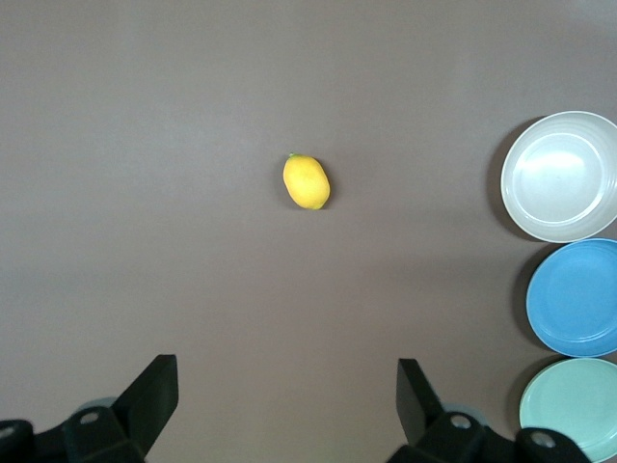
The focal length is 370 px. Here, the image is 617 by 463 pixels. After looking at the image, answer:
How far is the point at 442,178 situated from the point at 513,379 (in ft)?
1.206

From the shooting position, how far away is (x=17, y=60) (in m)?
0.581

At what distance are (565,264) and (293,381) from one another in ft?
1.604

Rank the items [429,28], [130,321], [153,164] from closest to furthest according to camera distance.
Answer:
[429,28]
[153,164]
[130,321]

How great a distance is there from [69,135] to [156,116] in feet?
0.482

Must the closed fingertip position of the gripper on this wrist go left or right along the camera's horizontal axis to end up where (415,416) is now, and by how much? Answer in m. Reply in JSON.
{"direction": "right", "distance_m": 0.045}

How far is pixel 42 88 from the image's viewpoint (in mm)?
586

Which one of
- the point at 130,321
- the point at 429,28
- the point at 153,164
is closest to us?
the point at 429,28

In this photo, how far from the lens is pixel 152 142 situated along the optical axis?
59.4 cm

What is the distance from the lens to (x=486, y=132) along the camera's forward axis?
0.575 m

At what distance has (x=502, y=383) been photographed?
2.093 feet

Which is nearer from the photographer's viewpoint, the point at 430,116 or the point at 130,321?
the point at 430,116

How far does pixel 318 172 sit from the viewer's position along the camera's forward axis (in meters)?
0.551

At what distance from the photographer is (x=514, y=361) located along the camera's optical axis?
631 millimetres

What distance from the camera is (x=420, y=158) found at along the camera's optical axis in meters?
0.585

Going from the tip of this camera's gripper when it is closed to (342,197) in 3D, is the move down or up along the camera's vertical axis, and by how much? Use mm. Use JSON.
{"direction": "up", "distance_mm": 124}

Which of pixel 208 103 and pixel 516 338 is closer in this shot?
pixel 208 103

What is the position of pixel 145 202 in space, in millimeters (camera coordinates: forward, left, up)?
(609, 272, 55)

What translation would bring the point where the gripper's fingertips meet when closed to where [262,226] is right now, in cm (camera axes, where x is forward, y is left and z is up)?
(44.5, 6.9, 7.8)

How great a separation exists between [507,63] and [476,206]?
0.219 m

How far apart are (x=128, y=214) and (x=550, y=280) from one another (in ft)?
2.290

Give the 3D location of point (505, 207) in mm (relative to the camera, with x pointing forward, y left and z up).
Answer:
(592, -309, 44)

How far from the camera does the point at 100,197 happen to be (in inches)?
24.02

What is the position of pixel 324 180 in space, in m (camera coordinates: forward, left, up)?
(0.554, -0.019, 0.081)

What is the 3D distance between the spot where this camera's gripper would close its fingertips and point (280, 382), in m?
0.524

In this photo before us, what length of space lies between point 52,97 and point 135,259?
0.940 ft

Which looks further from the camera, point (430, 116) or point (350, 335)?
point (350, 335)
